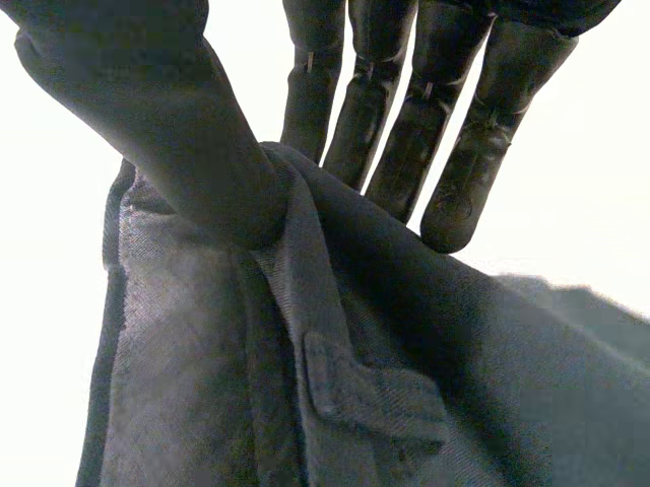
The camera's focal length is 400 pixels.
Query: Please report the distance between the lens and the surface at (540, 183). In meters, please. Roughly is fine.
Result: Approx. 0.46 m
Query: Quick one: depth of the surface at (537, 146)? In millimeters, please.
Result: Approx. 454 mm
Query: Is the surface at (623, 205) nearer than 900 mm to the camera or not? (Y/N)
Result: Y
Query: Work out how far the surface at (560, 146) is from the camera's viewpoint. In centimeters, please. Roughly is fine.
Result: Approx. 44 cm
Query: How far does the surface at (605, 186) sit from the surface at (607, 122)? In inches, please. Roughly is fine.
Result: Approx. 3 in
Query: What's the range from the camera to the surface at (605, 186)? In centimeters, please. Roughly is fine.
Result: Approx. 43 cm
